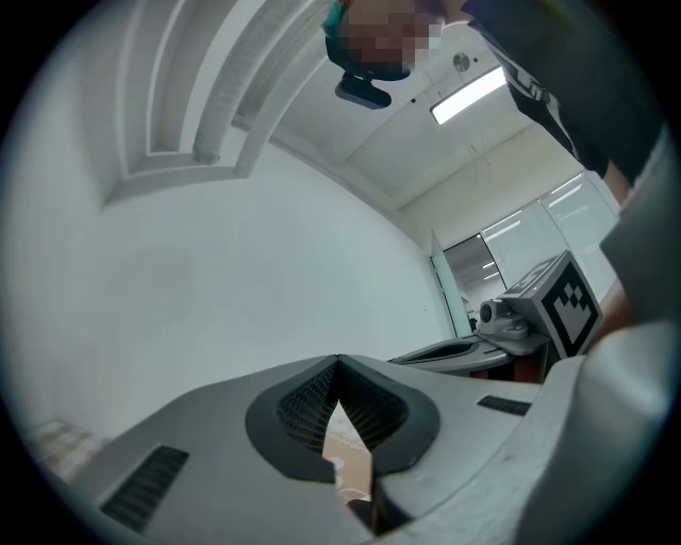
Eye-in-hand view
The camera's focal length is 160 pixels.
What's the distance from my viewpoint to pixel (447, 246)?
Answer: About 2.335 meters
0.3 meters — is pixel (230, 245) closer than that to the camera?
Answer: No
Determine whether pixel (334, 241) is positioned at a distance of less than 0.4 meters from the camera.
Answer: No
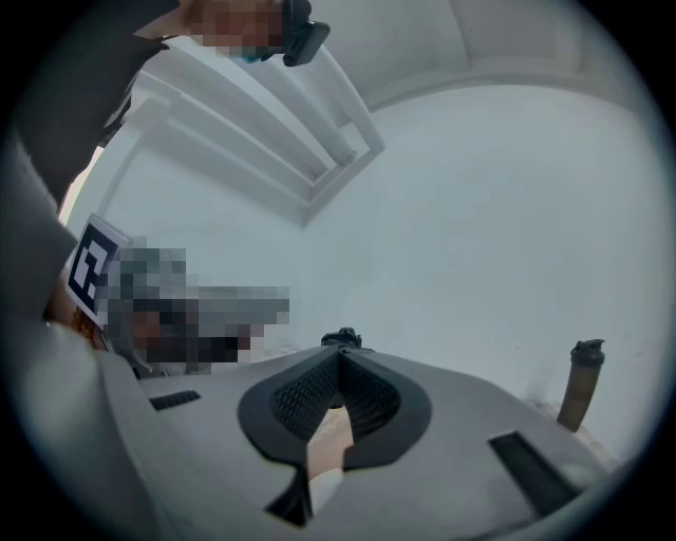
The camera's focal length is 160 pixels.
What's the distance from my viewpoint to pixel (331, 210)?
Answer: About 0.840 meters
0.9 meters — is pixel (400, 163) closer than that to the camera?
Answer: Yes
Determine whether pixel (343, 265) is positioned at a distance of less than 0.5 meters from the camera.
Answer: No
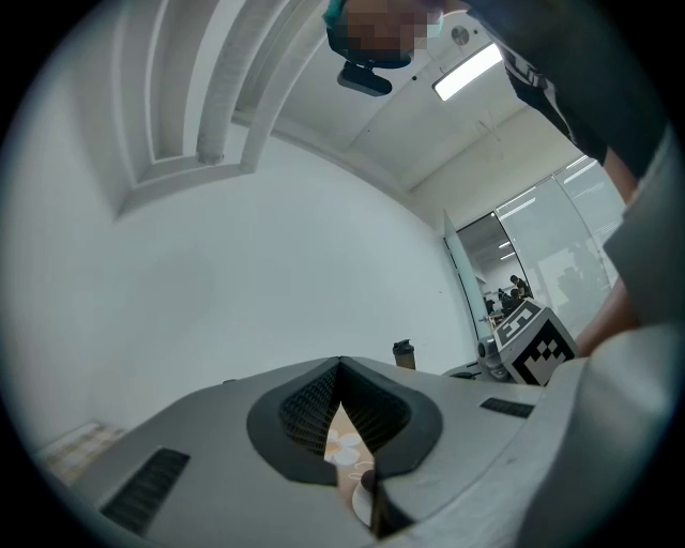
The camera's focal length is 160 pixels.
What's the distance from my viewpoint to pixel (317, 141)?
Answer: About 1.428 meters
1.2 meters — is pixel (343, 261) closer than that to the camera?
Answer: Yes
Determine whether pixel (258, 169) is positioned at a distance of less than 0.34 meters from the camera.
Answer: No
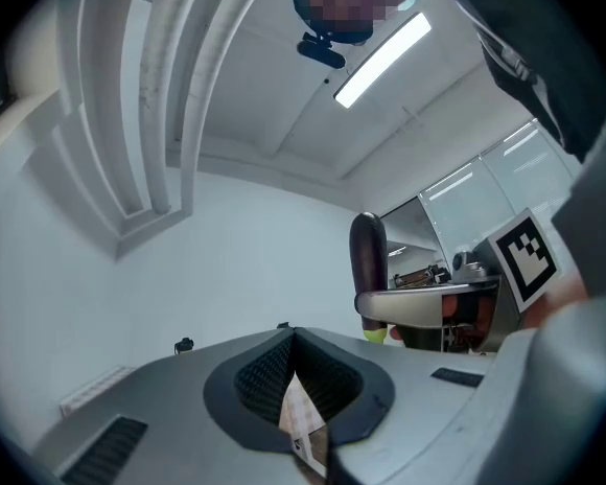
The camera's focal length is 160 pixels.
What's the distance from my viewpoint to pixel (397, 249)?
Answer: About 2.617 meters
0.6 meters — is pixel (237, 299) closer than that to the camera?
Answer: No
Determine whether pixel (192, 247) is positioned at a distance of less than 0.58 meters from the camera.
Answer: No
